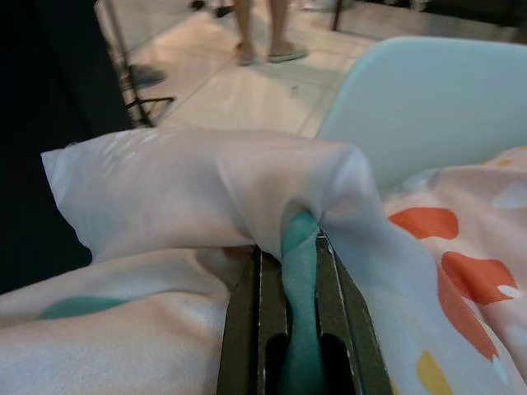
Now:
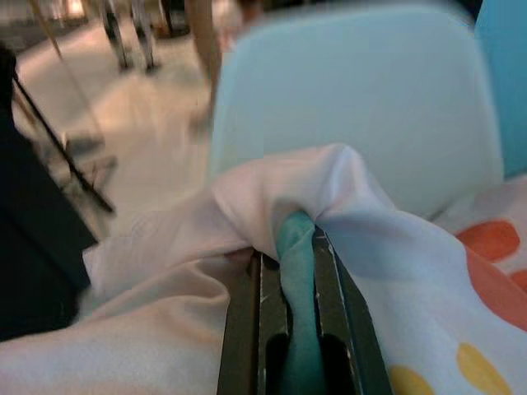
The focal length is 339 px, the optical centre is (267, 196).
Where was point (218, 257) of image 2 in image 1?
moved
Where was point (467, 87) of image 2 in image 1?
out of view
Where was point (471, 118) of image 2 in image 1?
out of view
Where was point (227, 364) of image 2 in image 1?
on the gripper
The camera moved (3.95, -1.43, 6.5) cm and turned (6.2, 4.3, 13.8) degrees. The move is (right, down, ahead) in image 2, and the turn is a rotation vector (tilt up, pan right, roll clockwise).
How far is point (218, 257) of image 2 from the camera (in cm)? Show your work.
Same point in image 1: it moved, so can't triangulate
Depth by eye ~ 10.9 cm
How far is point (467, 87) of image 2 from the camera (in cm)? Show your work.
Same point in image 1: out of view, so can't triangulate
Depth by eye ~ 29.6 cm
